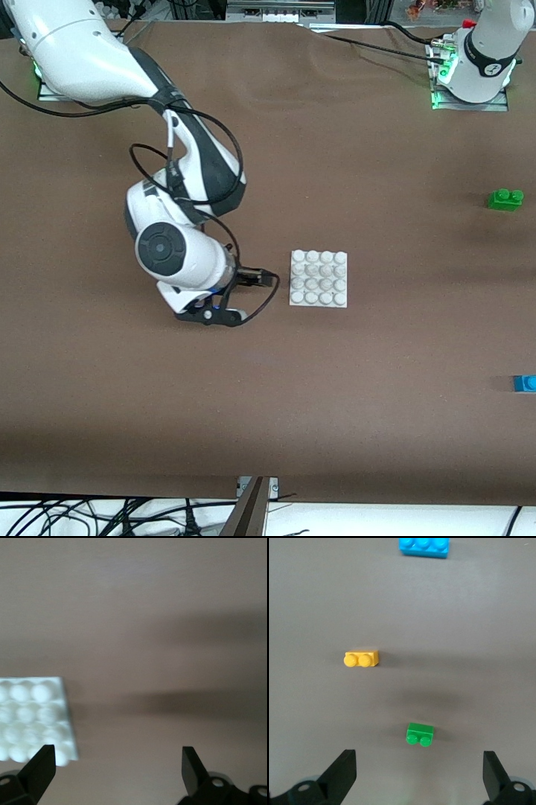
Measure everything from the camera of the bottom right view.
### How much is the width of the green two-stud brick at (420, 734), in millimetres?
65 mm

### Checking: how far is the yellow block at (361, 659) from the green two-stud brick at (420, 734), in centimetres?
22.3 cm

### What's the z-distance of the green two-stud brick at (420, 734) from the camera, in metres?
0.520 m

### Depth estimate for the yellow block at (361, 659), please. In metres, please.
0.459 m

